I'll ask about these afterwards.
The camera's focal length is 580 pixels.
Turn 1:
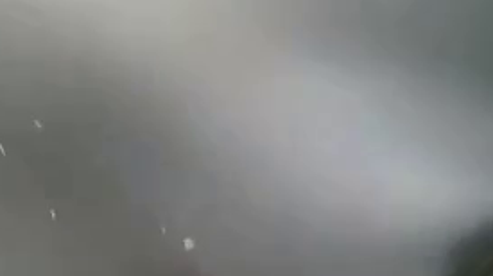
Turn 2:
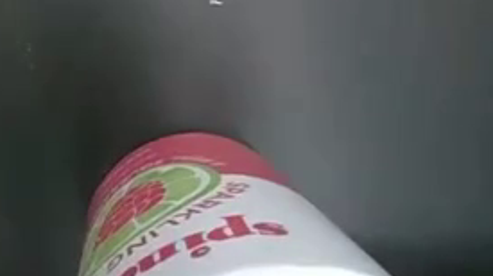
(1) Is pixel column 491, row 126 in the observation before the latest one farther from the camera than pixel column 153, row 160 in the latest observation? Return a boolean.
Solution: True
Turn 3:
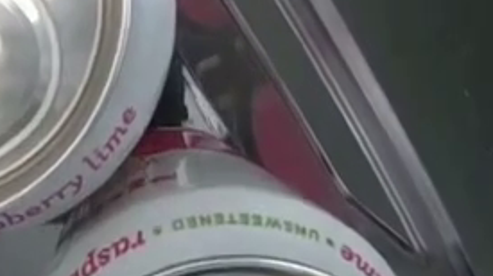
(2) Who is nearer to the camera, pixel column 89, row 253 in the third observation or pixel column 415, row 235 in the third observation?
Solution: pixel column 89, row 253 in the third observation
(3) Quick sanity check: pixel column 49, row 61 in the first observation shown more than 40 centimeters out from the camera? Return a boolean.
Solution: False
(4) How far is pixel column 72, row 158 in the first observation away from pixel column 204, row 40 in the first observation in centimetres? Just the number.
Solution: 7.5
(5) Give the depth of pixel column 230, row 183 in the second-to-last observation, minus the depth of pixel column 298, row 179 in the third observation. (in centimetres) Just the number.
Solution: -8.0
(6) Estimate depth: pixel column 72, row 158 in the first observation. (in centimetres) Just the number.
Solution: 24.2
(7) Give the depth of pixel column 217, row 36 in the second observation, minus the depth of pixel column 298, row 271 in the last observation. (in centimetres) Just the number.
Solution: 10.4
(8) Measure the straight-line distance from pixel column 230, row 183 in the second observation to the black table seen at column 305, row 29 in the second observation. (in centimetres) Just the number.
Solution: 8.4
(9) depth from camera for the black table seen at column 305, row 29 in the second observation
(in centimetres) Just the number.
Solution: 19.2
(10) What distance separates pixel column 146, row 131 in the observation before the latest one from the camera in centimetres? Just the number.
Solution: 18.6
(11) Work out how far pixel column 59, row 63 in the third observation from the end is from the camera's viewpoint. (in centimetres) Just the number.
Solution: 23.6
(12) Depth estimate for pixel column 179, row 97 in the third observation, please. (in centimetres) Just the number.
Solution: 19.3
